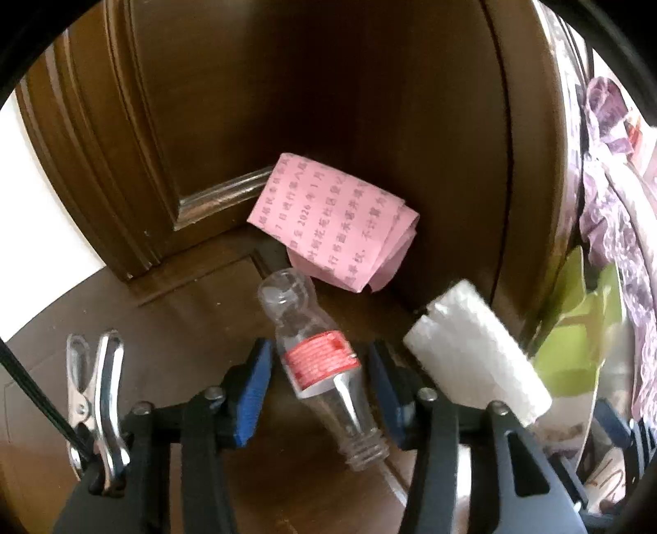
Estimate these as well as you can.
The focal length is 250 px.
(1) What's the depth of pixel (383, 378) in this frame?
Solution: About 9.0 cm from the camera.
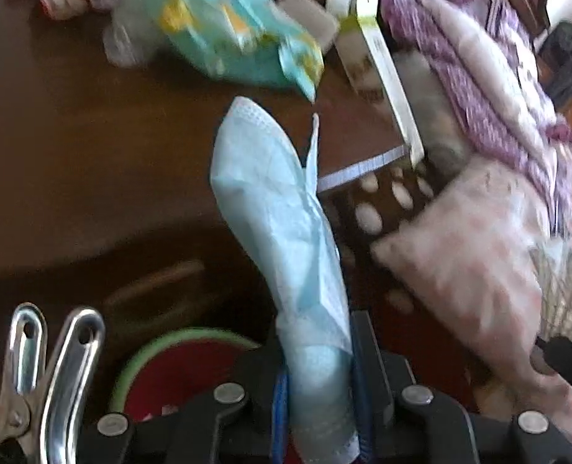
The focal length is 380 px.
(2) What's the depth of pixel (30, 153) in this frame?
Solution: About 14.0 cm from the camera.
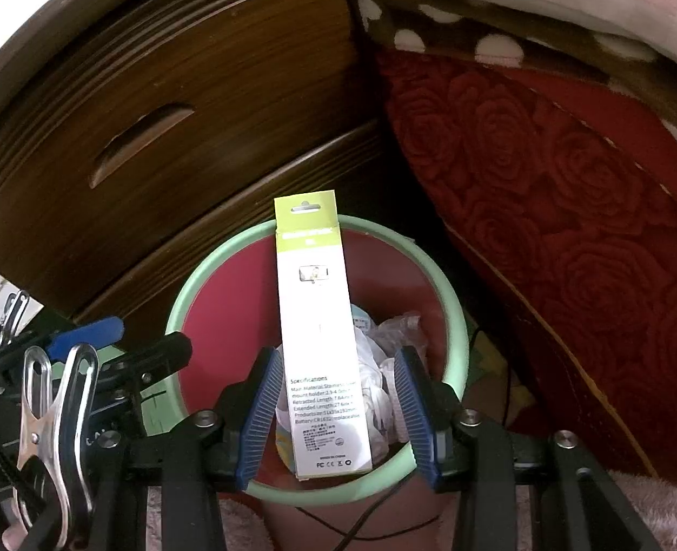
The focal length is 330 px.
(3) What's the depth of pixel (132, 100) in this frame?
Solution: About 17.6 cm from the camera.
